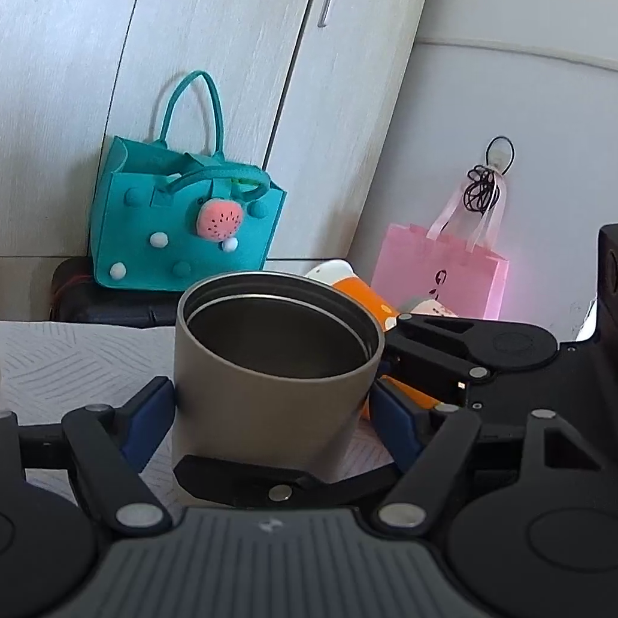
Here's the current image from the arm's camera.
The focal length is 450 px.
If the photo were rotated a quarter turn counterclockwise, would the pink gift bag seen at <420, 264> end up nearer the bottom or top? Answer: Top.
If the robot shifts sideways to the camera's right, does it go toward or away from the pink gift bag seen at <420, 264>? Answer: Toward.
